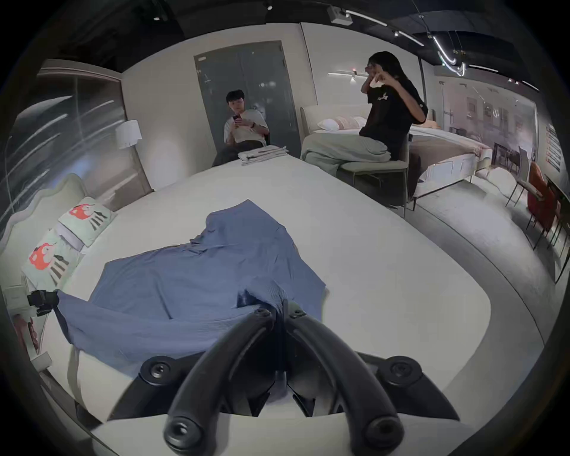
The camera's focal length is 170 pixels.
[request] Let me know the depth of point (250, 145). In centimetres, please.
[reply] 150 centimetres
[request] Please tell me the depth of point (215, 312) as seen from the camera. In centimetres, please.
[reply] 21 centimetres
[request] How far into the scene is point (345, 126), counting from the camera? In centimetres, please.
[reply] 217 centimetres
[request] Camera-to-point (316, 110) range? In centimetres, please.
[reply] 232 centimetres
